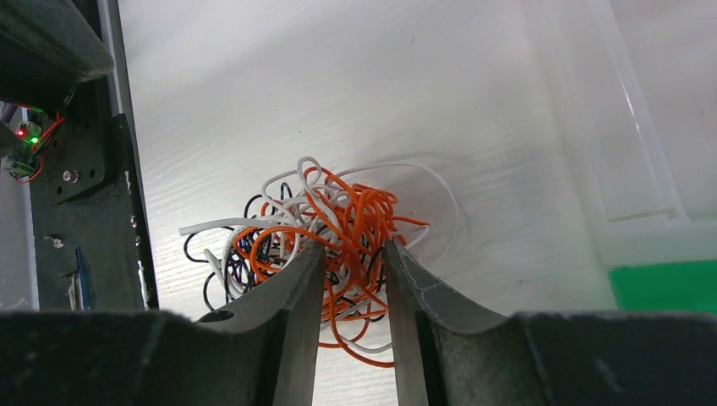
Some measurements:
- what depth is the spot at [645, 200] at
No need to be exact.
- approx. 0.12 metres
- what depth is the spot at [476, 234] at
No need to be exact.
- approx. 0.17 metres
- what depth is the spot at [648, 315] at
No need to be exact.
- approx. 0.03 metres
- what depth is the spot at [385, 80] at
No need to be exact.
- approx. 0.20 metres
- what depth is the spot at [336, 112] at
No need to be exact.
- approx. 0.21 metres
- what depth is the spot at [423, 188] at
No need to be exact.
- approx. 0.19 metres
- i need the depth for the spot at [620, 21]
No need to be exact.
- approx. 0.16 metres
